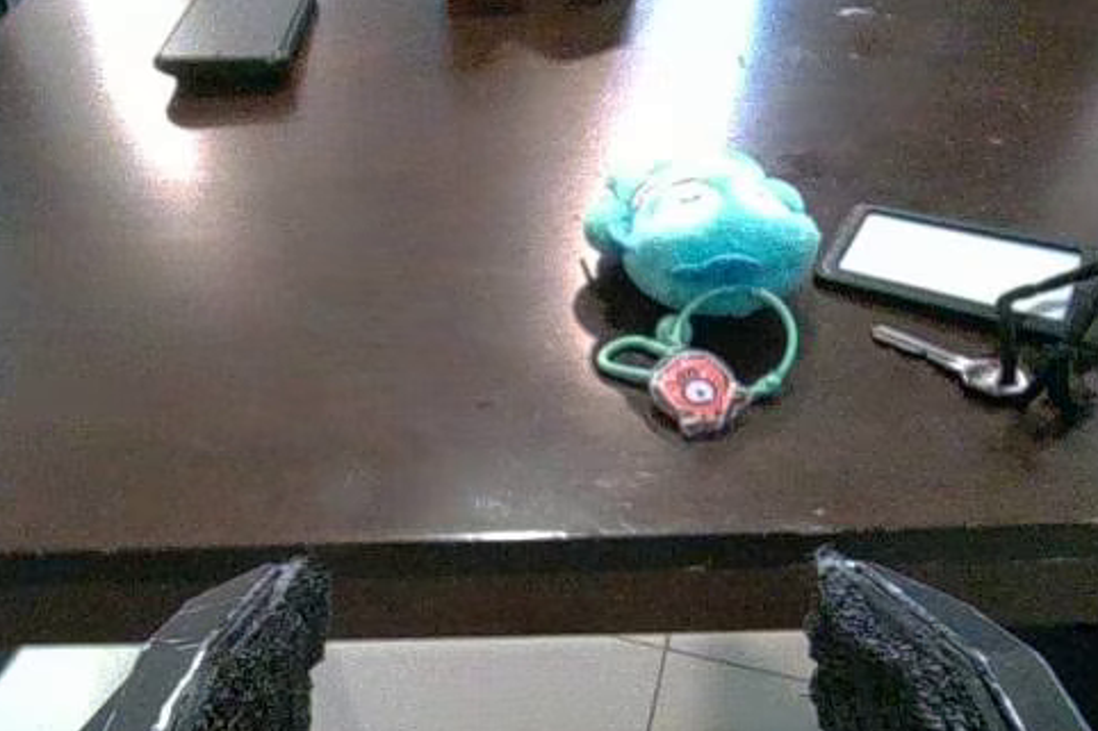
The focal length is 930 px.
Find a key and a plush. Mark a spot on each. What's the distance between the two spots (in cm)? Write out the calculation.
Key: at (978, 374), depth ≈ 31.4 cm
Plush: at (693, 226), depth ≈ 31.9 cm
Offset in the image plane ≈ 10.8 cm
Depth offset = 31.9 − 31.4 = 0.5 cm
Distance = √(offset in the image plane² + depth offset²) = √(10.8² + 0.5²) = 10.8 cm
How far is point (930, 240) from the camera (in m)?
0.371
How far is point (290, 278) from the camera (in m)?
0.383
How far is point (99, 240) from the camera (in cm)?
41.6
